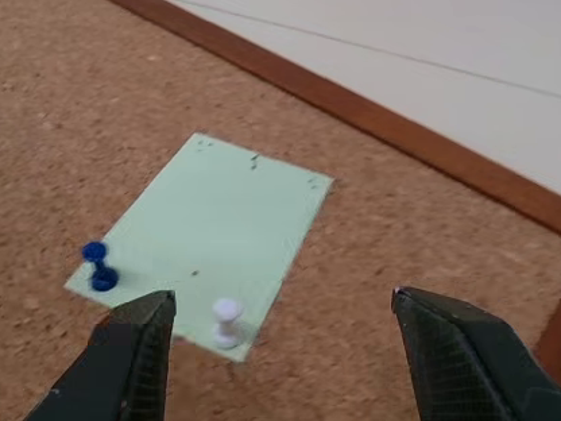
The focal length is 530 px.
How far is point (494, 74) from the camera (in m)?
0.248
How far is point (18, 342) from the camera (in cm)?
12.5
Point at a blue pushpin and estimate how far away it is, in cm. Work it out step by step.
Position in the image: (105, 278)
Edges: (93, 241), (107, 291)
Apparent span = sqrt((107 - 93)^2 + (291 - 241)^2) = 52 px
Physical span ≈ 1.4 cm
Distance from the camera = focal length * physical span / apparent span = 530 * 1.4 / 52 = 14.3 cm
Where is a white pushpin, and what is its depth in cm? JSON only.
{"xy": [228, 312], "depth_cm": 12.2}
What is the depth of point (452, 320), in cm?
8.3
